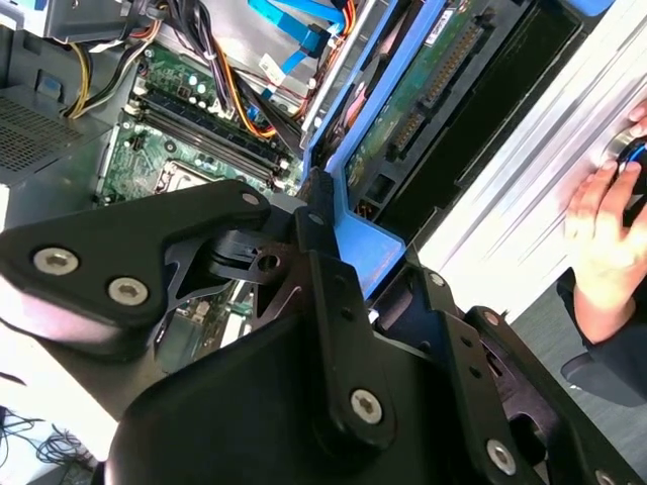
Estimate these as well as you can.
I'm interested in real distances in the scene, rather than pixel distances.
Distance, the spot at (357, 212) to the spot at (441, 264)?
35.7 centimetres.
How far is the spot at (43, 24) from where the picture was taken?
21.1 centimetres.
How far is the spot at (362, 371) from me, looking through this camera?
7.3 centimetres.
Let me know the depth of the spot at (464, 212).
44.7 centimetres.
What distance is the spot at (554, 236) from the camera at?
45.8 centimetres.
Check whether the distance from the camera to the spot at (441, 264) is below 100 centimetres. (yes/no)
Yes.
